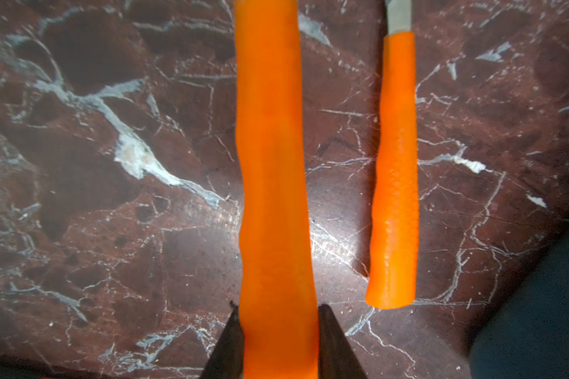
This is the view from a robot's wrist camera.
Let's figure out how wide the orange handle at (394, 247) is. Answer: 2.1 centimetres
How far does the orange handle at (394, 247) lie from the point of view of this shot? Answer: 13.7 centimetres
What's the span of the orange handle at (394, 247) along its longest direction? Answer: 14.4 centimetres
